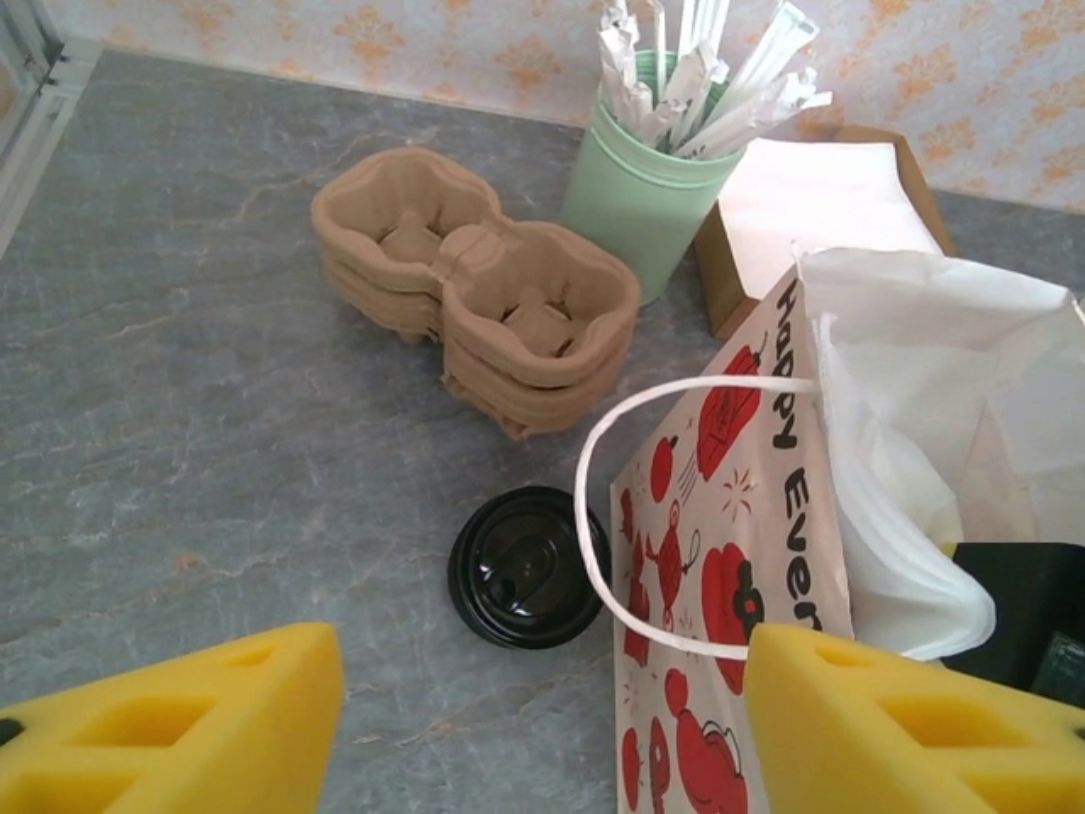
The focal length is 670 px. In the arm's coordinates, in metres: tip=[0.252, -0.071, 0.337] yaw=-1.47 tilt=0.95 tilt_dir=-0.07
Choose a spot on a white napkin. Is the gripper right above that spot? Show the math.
White napkin: pixel (950, 409)
Going straight down, the gripper lands at: (418, 730)
Error right in the picture ≈ 0.211 m
Error up in the picture ≈ 0.123 m
Picture right, in the arm's axes = (cos(yaw), sin(yaw)) = (cos(-1.47), sin(-1.47)) = (0.101, -0.995)
Picture up, in the arm's axes = (-sin(yaw), cos(yaw)) = (0.995, 0.101)
Move = error right × picture right + error up × picture up = 0.211 × (0.101, -0.995) + 0.123 × (0.995, 0.101) = (0.144, -0.198) m
New position = tip + move = (0.252, -0.071) + (0.144, -0.198) = (0.396, -0.269) m
Length of the move = √(0.144² + (-0.198)²) = 0.245 m
Lined up (within 0.02 m)? 0.245 ≥ 0.02, so no
